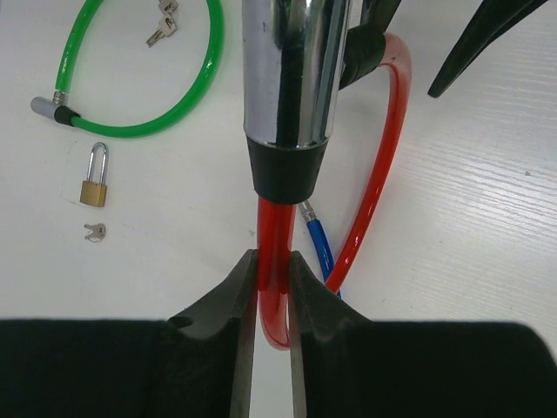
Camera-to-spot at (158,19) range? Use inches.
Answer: About 13.9 inches
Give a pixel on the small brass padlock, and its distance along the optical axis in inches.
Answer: (94,187), 15.1 inches
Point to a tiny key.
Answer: (94,231)
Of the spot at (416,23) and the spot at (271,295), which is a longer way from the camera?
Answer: The spot at (416,23)
